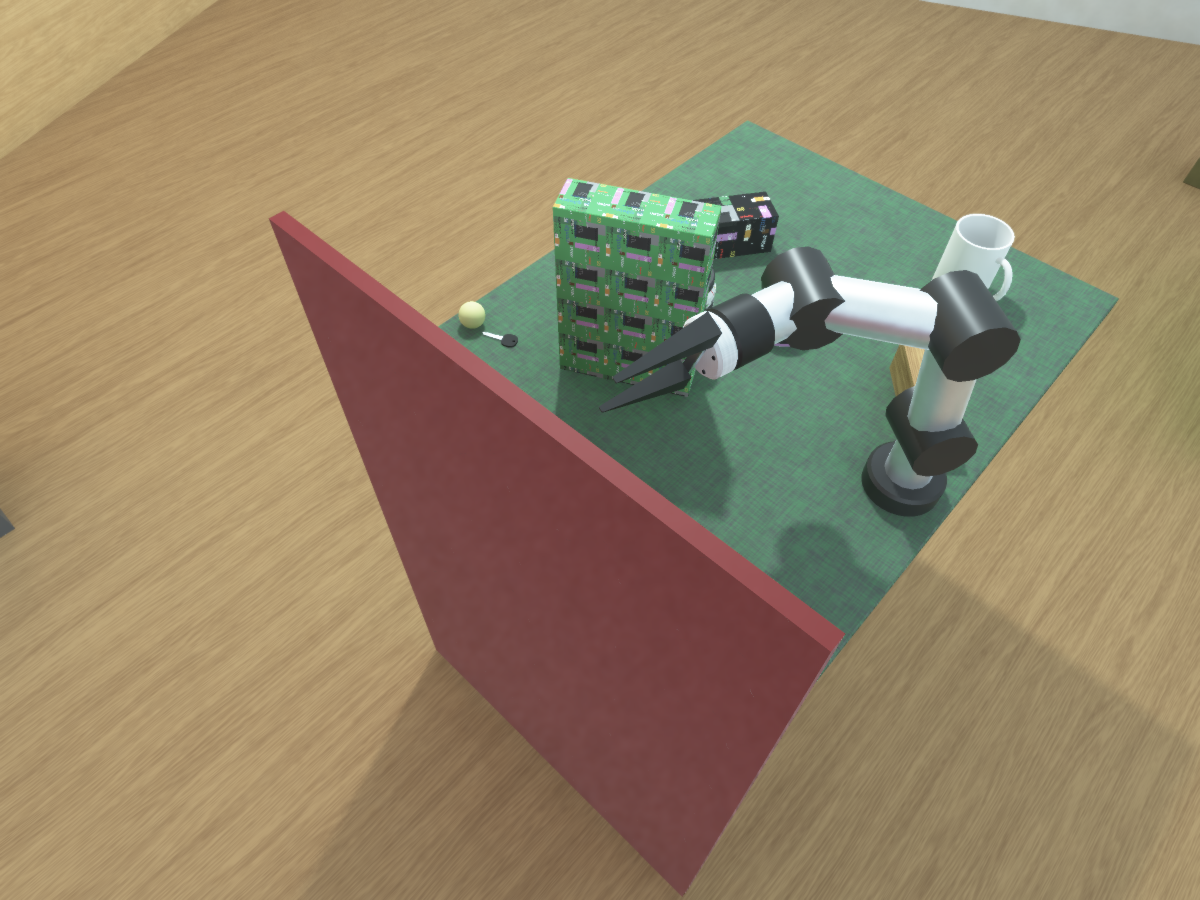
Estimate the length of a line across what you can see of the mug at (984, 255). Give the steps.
Physical size ≈ 8.8 cm
Endpoints: (948, 243), (1008, 263)
Apparent size = √((1008 − 948)² + (263 − 243)²) = 63 px
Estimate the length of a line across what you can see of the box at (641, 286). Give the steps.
Physical size ≈ 19.4 cm
Endpoints: (556, 273), (707, 297)
Apparent size = √((707 − 556)² + (297 − 273)²) = 153 px
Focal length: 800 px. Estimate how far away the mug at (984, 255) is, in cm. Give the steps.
Depth = focal length × physical size ÷ apparent size = 800 × 8.8 ÷ 63 = 111.7 cm
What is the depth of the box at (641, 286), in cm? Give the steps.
Depth = focal length × physical size ÷ apparent size = 800 × 19.4 ÷ 153 = 101.4 cm
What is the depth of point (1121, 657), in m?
1.894
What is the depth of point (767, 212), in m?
1.273
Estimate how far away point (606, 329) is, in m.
1.075
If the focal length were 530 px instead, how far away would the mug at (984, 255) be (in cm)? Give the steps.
Depth = focal length × physical size ÷ apparent size = 530 × 8.8 ÷ 63 = 74.0 cm
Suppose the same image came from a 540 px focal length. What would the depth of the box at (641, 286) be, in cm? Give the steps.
Depth = focal length × physical size ÷ apparent size = 540 × 19.4 ÷ 153 = 68.5 cm
